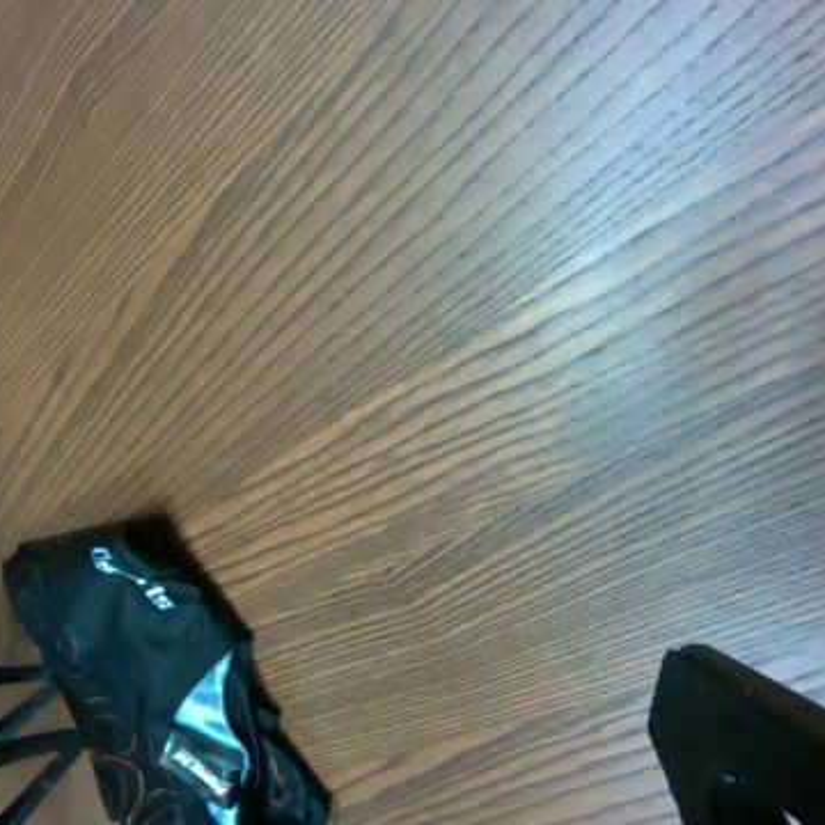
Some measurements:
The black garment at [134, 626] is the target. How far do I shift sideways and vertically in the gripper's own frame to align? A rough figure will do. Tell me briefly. It's 101mm to the left and 218mm down.
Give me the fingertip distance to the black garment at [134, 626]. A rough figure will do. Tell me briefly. The black garment at [134, 626] lies roughly 355mm from the fingertips.
